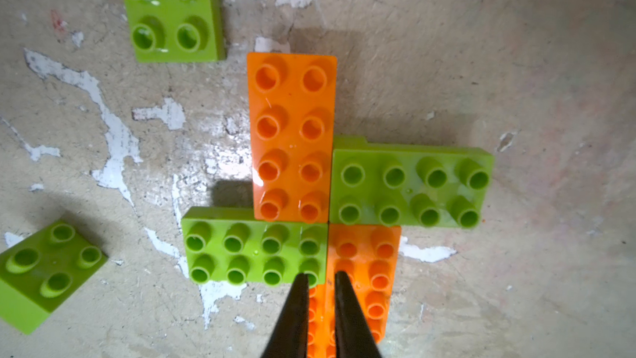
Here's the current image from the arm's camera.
Query: Estimate the left/right move needed to align the gripper with the small brick at 36,269. (Unit: mm) Number only. Count right as positive.
Result: -127
